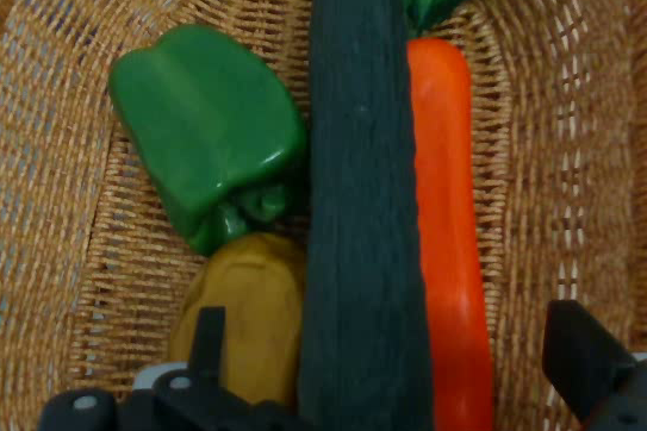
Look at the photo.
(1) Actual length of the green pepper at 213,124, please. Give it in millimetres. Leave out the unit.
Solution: 81
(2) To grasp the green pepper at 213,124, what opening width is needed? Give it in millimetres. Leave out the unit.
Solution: 57
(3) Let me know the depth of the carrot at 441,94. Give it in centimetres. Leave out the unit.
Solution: 26.2
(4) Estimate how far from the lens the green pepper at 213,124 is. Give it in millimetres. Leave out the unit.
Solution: 251
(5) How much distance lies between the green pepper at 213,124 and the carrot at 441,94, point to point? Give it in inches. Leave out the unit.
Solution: 3.3
